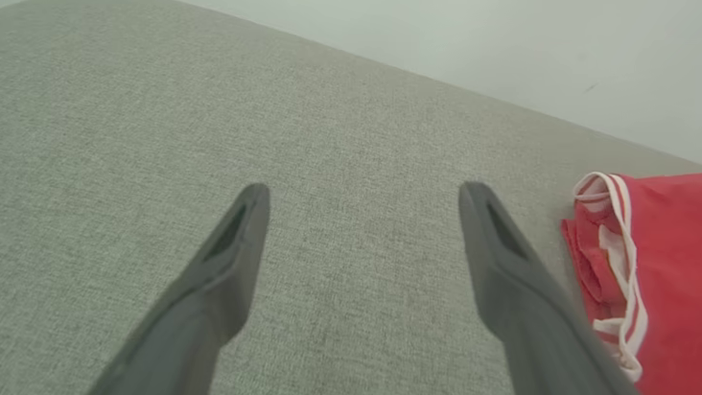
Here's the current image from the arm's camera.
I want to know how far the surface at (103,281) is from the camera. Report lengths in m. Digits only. 0.190
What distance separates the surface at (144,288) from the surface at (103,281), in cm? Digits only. 1.7
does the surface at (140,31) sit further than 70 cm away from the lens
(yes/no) No.
